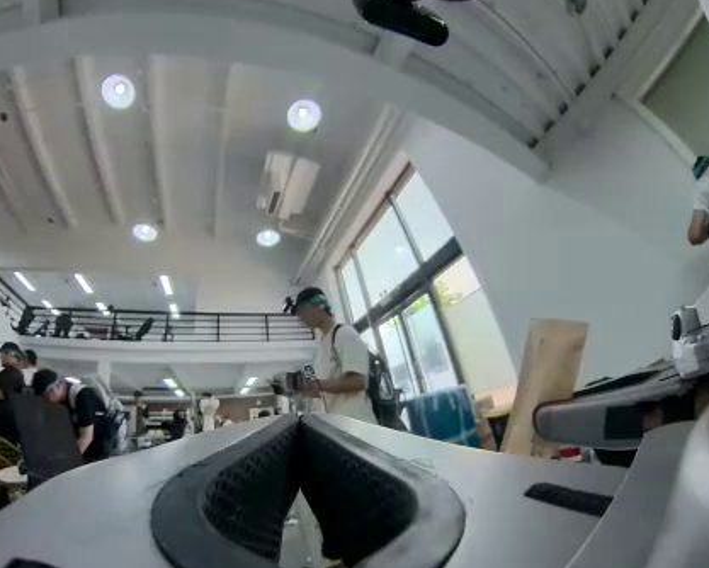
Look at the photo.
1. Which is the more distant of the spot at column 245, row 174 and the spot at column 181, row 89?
The spot at column 245, row 174 is further.
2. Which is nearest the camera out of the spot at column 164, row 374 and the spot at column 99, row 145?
The spot at column 99, row 145, it seems.
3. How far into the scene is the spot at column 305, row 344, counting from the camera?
It's 5.77 m away.
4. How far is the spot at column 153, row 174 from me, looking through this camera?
Depth: 4.18 m.
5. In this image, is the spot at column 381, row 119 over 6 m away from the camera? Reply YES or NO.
NO
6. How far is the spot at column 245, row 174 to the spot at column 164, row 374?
It's about 5.08 m.
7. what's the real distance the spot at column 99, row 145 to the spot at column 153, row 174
They're about 1.30 m apart.
